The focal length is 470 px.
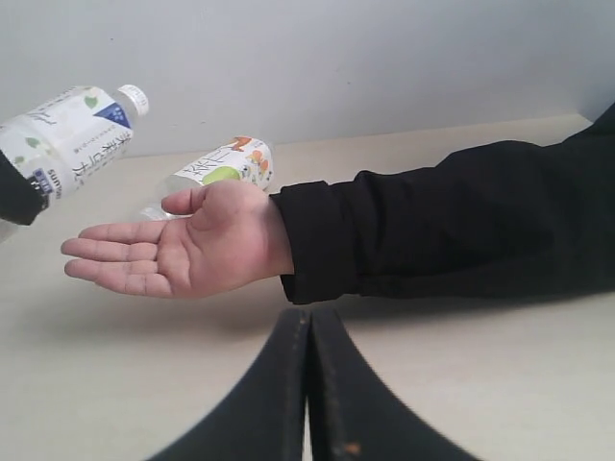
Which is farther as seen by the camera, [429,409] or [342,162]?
[342,162]

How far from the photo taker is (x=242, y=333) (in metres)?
0.369

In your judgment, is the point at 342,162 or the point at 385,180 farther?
the point at 342,162

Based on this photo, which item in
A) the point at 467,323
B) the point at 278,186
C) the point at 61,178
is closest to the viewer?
the point at 61,178

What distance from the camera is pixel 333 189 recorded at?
12.83 inches

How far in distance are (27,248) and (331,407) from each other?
0.513 meters

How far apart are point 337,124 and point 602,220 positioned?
401 millimetres

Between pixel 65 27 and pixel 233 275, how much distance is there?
440mm

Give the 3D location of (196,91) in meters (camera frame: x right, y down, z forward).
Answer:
(-0.144, -0.158, 0.624)

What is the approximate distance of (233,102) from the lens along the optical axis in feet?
2.083

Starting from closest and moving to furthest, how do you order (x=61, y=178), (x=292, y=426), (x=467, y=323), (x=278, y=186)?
1. (x=292, y=426)
2. (x=61, y=178)
3. (x=467, y=323)
4. (x=278, y=186)

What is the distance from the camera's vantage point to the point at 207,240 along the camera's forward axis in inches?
12.43

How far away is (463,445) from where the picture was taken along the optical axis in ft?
0.922

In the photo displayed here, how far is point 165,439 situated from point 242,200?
15.7 centimetres

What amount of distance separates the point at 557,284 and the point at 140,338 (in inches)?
12.21

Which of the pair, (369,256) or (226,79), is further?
(226,79)

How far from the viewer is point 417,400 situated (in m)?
0.308

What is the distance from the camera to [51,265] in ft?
1.528

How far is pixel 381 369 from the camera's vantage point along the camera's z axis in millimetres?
330

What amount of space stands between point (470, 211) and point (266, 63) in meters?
0.383

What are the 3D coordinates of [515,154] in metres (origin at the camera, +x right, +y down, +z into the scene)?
(0.146, -0.040, 0.333)

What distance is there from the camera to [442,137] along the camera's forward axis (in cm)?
64.5

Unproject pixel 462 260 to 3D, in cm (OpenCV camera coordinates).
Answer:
(10.3, 3.3, 31.4)
